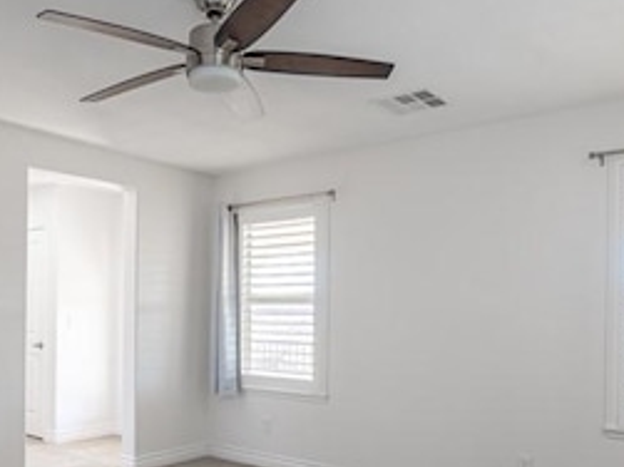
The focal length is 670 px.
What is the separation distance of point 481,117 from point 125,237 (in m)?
2.79

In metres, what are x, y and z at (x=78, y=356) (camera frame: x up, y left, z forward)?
(-1.25, 2.39, 6.45)

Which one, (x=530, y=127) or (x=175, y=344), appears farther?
(x=175, y=344)

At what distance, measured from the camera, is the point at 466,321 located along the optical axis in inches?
180

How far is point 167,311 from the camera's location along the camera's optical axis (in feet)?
18.1

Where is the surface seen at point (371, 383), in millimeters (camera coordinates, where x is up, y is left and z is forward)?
(-1121, -411, 4925)

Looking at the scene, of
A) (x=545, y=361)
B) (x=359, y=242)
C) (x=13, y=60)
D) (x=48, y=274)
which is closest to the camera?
(x=13, y=60)

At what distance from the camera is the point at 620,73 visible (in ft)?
12.5

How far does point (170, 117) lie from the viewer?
4269 mm

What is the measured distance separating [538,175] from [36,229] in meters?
4.67

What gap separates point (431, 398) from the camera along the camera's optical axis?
4.66 meters

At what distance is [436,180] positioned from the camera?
4835mm

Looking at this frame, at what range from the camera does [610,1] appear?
3.01 meters

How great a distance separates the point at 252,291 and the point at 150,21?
314 centimetres

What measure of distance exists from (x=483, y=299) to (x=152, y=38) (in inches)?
115

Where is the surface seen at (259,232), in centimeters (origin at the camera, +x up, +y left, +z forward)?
(-1, 47, 571)

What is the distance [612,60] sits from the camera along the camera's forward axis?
365 centimetres

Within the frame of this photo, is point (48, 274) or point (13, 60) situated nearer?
point (13, 60)

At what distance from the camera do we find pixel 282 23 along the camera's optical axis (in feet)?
9.92

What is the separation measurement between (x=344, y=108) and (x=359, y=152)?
1.00m

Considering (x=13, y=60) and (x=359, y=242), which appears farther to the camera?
(x=359, y=242)

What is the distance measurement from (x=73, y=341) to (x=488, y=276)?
4081 mm

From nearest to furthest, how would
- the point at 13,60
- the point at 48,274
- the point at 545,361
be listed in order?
the point at 13,60, the point at 545,361, the point at 48,274
